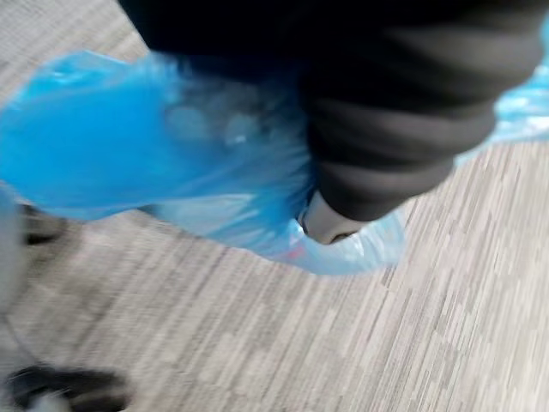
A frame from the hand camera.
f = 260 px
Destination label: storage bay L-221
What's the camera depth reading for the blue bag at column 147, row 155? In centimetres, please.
9.4 cm.
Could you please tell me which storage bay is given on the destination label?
Storage bay L-221
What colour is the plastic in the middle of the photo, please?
Bright, see-through blue
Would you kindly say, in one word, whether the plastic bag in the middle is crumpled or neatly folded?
Crumpled
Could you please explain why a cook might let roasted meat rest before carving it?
Resting lets the juices settle back into the meat, so less is lost when it is cut.
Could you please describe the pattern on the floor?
The floor has a pattern of thin, streaky lines running in roughly the same direction.
